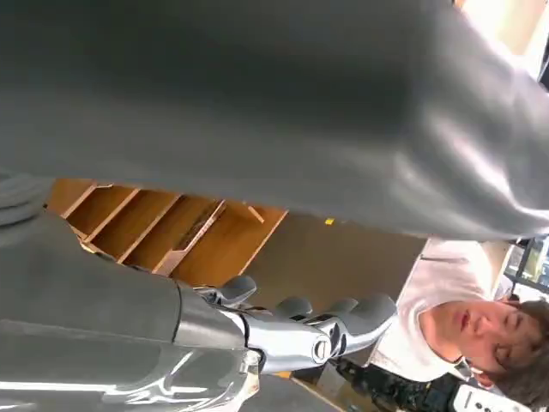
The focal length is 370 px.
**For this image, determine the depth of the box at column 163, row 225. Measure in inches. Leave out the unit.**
12.1

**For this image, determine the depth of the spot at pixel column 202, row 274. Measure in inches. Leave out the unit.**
13.5

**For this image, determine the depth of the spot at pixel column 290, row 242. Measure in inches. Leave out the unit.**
20.8

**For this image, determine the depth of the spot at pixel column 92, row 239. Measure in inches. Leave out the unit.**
11.5

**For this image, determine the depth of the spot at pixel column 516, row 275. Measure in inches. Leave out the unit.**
171.3

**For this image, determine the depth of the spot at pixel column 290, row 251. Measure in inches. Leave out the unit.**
20.3

